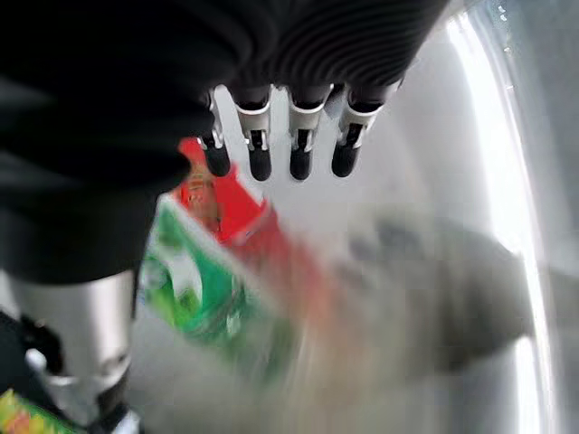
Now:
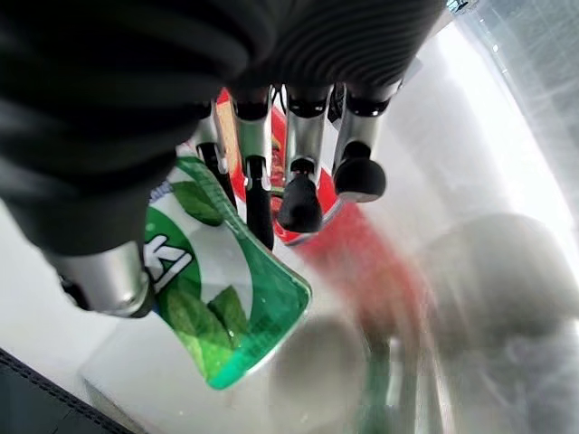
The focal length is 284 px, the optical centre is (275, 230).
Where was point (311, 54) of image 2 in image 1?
on the gripper
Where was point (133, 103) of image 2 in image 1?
on the gripper
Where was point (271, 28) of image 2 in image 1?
on the gripper
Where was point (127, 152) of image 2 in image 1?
on the gripper
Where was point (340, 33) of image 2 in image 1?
on the gripper
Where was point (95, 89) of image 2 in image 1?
on the gripper
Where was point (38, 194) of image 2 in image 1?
on the gripper
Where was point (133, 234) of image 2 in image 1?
on the gripper
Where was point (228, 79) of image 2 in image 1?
on the gripper
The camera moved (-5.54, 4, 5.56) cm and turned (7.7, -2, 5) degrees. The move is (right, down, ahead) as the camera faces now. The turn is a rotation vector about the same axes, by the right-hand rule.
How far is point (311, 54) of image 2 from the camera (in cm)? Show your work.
In image 1: it moves with the camera, so can't triangulate
Depth by eye: about 7.1 cm
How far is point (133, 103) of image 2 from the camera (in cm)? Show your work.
In image 1: it moves with the camera, so can't triangulate
Depth by eye: about 4.7 cm
